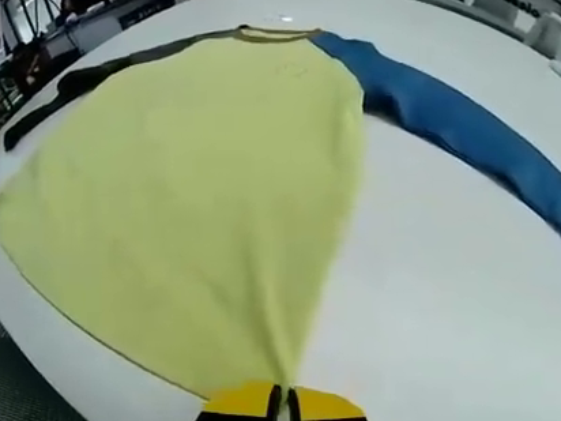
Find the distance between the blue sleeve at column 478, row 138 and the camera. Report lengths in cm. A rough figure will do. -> roughly 21 cm
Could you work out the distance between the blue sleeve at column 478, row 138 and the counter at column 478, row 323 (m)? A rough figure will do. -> roughly 0.17 m
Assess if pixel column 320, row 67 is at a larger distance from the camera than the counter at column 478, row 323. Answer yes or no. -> yes
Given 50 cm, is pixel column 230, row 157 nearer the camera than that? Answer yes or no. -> yes
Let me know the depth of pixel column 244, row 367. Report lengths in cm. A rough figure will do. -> roughly 12 cm
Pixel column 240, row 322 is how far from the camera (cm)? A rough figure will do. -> roughly 13 cm
